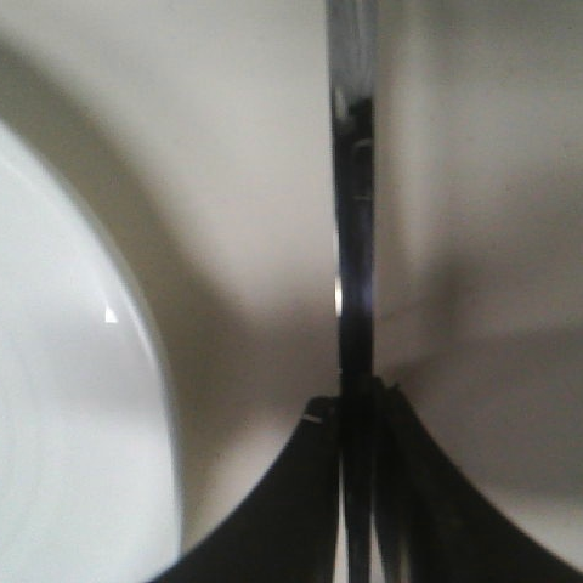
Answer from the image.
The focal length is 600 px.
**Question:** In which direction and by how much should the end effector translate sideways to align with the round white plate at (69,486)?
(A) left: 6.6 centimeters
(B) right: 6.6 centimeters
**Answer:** (A) left: 6.6 centimeters

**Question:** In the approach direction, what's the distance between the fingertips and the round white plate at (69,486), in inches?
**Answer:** 0.5 inches

